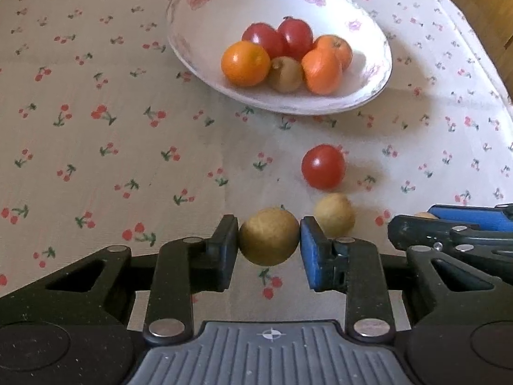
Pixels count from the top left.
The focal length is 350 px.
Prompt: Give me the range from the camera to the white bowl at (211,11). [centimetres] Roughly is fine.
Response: 29 cm

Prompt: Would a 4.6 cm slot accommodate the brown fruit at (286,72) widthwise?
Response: Yes

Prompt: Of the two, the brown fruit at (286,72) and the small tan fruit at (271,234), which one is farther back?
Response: The brown fruit

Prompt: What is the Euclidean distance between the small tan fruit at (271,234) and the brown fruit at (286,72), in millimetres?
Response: 134 mm

